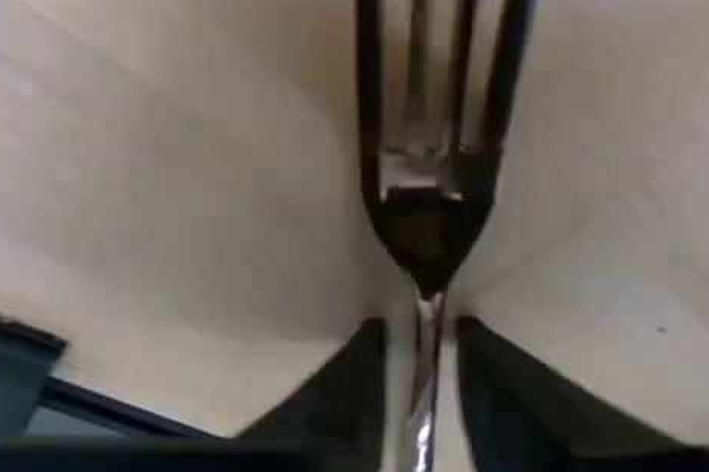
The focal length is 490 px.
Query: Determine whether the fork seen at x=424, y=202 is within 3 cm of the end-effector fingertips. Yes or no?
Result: no
